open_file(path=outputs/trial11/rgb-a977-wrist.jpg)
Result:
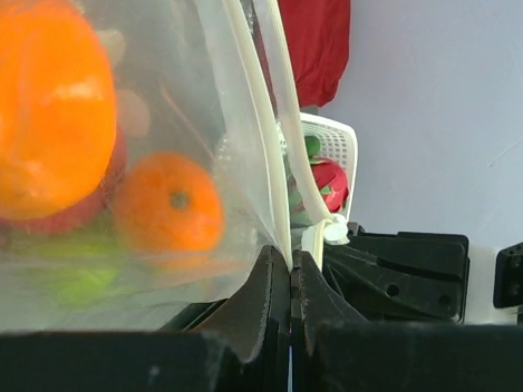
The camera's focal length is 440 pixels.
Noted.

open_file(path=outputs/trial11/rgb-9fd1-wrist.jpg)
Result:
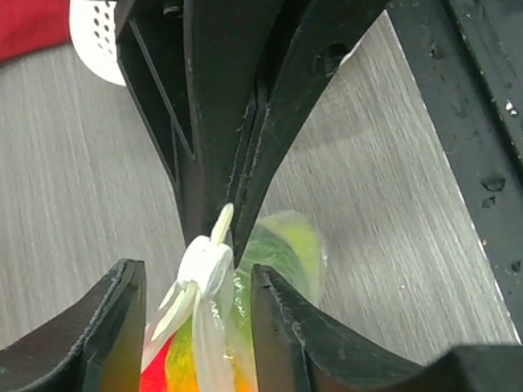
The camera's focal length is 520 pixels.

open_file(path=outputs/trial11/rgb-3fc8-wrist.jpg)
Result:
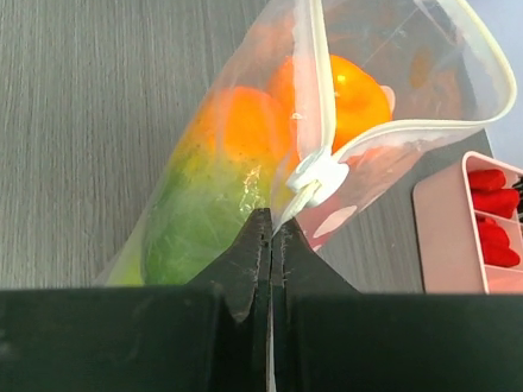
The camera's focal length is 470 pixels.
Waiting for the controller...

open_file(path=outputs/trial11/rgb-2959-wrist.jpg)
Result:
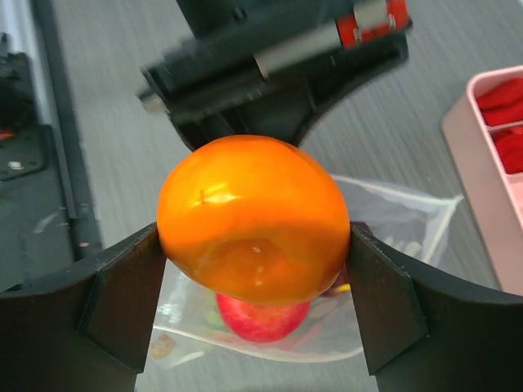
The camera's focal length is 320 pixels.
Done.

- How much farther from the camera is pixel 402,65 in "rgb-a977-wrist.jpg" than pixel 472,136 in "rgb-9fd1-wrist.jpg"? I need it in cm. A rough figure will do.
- 35 cm.
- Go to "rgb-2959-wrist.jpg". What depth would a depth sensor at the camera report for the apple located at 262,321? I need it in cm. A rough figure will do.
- 23 cm.
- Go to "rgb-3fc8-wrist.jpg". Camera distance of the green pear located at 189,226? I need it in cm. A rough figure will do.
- 18 cm.
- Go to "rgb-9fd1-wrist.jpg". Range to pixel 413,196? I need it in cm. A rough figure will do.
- 38 cm.
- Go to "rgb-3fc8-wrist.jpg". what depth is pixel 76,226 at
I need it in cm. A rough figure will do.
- 34 cm.
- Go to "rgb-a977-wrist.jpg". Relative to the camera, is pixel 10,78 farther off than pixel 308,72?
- Nope.
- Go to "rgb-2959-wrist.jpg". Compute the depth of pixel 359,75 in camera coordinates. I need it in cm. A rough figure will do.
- 12 cm.
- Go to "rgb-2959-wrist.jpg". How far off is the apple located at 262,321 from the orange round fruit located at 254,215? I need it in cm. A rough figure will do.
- 14 cm.
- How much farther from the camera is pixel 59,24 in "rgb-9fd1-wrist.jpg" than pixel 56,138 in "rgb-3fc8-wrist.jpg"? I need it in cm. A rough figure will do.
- 14 cm.
